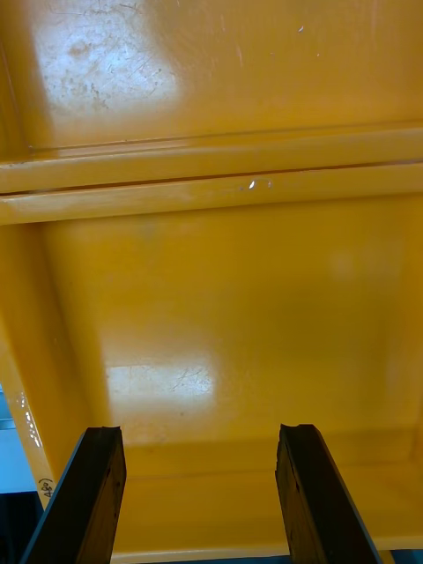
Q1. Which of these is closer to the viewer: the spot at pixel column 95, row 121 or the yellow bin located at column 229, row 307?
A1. The spot at pixel column 95, row 121

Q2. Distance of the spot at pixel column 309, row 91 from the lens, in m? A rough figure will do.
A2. 0.22 metres

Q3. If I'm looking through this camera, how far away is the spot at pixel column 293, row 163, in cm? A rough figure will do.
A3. 18 centimetres

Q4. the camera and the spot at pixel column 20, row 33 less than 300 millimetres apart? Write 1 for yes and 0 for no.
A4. 1

